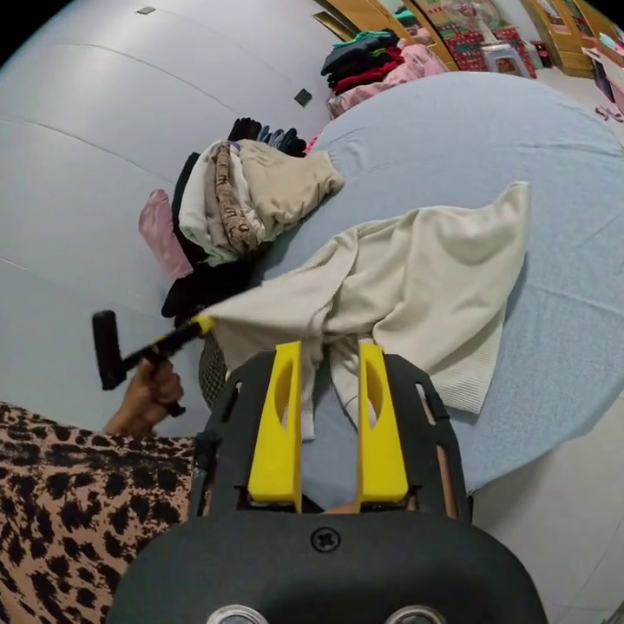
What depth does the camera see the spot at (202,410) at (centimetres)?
119.0cm, roughly.
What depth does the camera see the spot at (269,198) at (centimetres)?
70.5cm, roughly.
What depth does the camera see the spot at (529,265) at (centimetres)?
25.6cm, roughly.
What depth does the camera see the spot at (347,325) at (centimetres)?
43.4cm, roughly.
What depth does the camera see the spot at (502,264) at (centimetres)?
28.6cm, roughly.
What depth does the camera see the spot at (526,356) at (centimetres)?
22.6cm, roughly.
